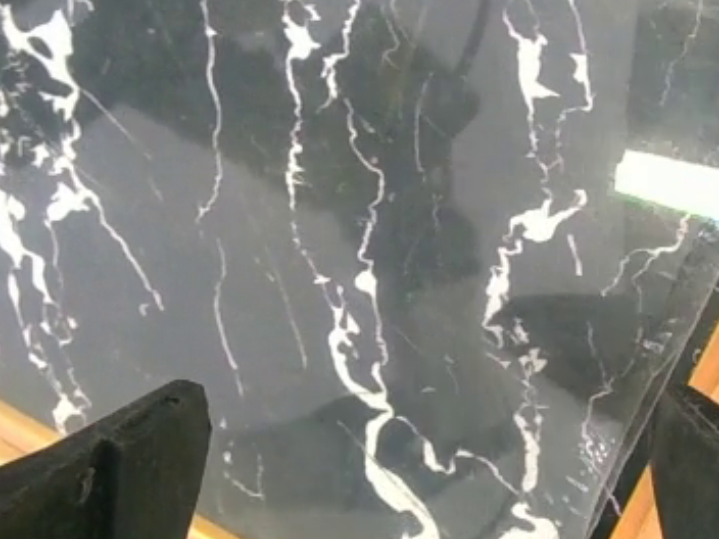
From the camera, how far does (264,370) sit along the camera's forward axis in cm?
28.9

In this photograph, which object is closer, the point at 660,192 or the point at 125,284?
the point at 660,192

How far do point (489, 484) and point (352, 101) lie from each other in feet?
0.389

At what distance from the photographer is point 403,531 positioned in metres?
0.285

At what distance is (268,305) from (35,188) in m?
0.093

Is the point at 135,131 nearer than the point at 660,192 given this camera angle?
No

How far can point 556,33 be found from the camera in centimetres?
20.8

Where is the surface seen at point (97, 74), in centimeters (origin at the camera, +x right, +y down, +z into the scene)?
(-7.8, -5.9, 28.1)

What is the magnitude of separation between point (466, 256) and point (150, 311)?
0.119 meters

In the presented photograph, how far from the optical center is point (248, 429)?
0.302m

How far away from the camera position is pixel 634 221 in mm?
214

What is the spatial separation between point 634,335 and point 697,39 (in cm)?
7.6

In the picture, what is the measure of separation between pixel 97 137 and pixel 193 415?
167 millimetres

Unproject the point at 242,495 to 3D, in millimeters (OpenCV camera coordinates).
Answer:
(-40, 79, 314)

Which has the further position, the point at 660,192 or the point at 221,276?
the point at 221,276

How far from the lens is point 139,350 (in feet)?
1.029

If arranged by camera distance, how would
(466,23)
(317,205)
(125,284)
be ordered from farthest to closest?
1. (125,284)
2. (317,205)
3. (466,23)

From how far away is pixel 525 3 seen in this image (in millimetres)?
209

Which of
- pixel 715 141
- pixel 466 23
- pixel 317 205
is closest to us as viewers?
pixel 715 141

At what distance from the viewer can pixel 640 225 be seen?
21.3cm

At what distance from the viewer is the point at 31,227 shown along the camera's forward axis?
318mm

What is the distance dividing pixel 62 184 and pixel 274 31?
101 millimetres

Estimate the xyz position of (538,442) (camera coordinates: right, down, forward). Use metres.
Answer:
(0.051, 0.049, 0.249)
